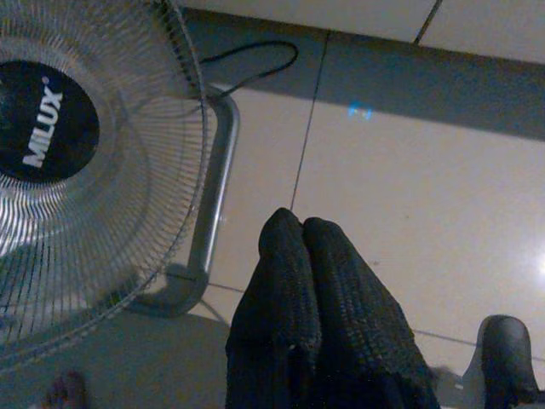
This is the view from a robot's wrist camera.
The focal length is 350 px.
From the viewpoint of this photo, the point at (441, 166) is sixty-two centimetres away.
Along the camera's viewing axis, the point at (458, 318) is fifty-seven centimetres out.
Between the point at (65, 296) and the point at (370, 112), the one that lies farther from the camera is the point at (370, 112).
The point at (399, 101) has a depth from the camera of sixty-five centimetres.
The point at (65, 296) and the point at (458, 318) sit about fifty-seven centimetres from each other.
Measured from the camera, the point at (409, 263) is fifty-nine centimetres away.
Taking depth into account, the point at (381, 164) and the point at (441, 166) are eleven centimetres apart.
